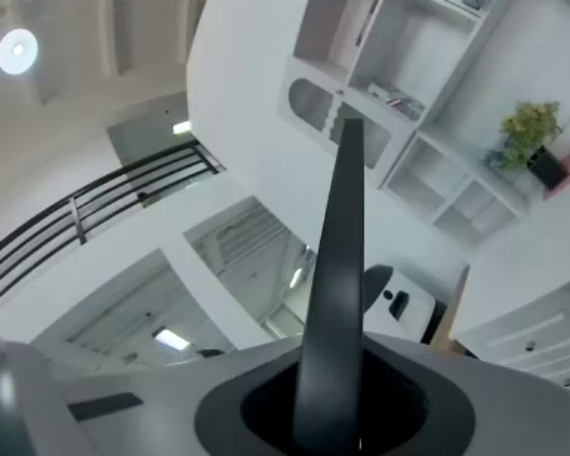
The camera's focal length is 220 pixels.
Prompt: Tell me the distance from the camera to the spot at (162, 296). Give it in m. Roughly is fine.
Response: 2.8m.

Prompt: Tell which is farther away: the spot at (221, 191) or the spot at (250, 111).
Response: The spot at (221, 191).

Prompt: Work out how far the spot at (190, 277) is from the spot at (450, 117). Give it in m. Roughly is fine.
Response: 2.0m.

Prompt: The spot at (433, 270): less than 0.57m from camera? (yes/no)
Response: No.

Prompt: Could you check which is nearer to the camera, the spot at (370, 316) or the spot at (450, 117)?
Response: The spot at (450, 117).

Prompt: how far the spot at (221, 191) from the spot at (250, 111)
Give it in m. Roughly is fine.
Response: 0.9m.

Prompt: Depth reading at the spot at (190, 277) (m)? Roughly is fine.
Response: 1.8m.

